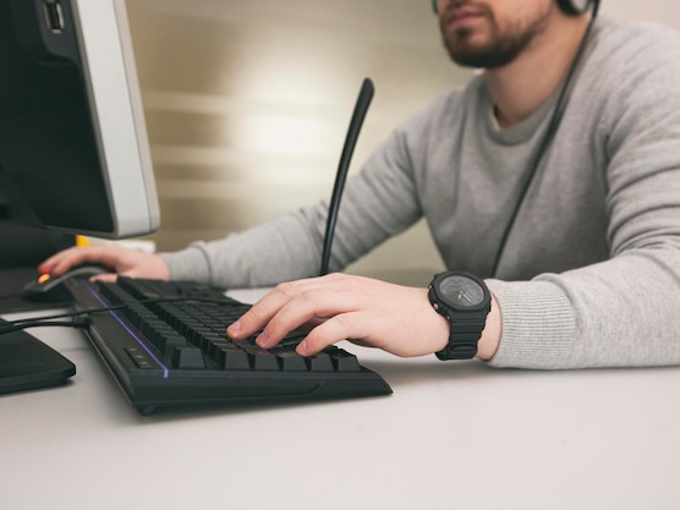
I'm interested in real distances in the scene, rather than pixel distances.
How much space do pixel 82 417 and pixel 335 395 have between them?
171mm

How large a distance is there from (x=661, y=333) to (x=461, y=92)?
78cm

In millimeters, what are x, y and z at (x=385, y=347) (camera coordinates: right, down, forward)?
(37, 75, 496)

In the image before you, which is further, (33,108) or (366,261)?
(366,261)

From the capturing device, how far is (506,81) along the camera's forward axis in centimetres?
107

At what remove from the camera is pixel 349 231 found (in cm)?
120

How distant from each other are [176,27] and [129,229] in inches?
42.7

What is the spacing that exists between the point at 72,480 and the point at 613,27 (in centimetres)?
97

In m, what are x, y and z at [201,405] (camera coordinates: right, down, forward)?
(-0.09, 0.10, 0.41)

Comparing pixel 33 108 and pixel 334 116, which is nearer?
pixel 33 108

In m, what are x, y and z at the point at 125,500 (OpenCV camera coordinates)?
(-0.10, 0.12, 0.29)

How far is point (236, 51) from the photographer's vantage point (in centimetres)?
145

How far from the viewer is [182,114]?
4.68 feet

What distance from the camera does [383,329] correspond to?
0.48m

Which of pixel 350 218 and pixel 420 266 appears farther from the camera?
pixel 420 266

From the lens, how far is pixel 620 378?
0.51 m

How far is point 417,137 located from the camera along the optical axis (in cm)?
121

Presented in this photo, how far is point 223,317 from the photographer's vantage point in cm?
54

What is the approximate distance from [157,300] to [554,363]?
38 centimetres

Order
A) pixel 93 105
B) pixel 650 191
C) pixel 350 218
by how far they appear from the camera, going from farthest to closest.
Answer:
pixel 350 218 > pixel 650 191 > pixel 93 105

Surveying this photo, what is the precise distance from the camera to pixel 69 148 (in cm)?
45

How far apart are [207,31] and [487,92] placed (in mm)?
673

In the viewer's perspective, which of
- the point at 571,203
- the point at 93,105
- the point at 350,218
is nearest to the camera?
the point at 93,105
